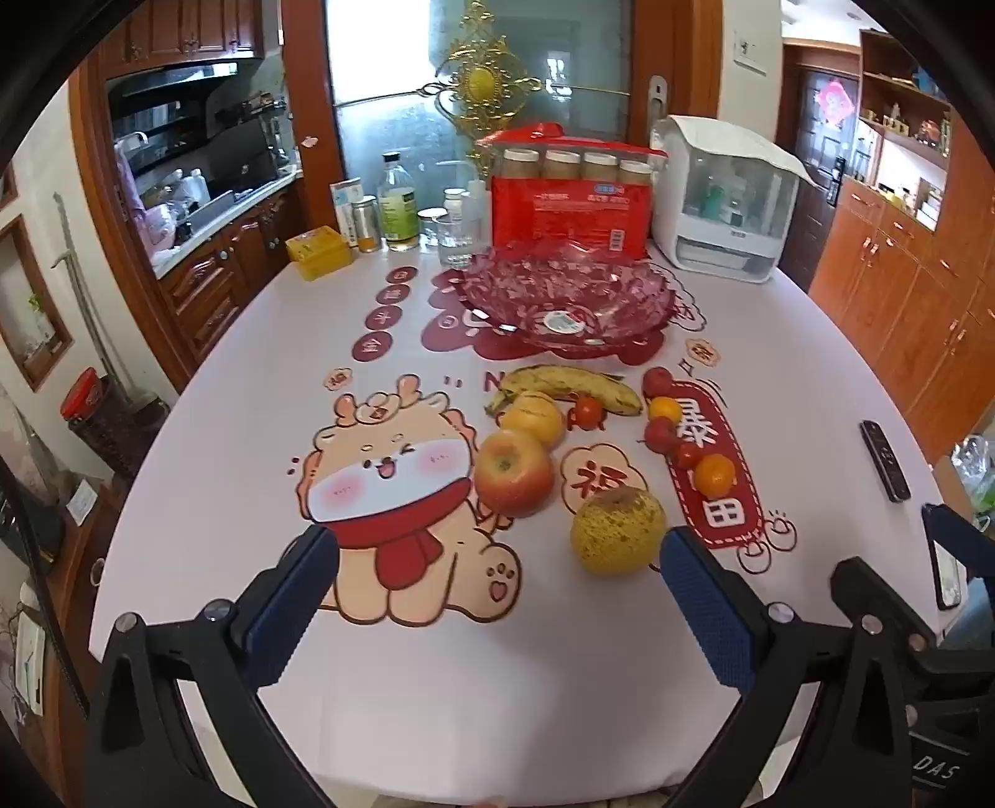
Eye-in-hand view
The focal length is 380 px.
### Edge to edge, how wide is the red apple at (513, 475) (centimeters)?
6.2 centimeters

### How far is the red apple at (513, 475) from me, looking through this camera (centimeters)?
28.4 centimeters

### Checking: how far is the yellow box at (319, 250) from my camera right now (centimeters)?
61.7 centimeters

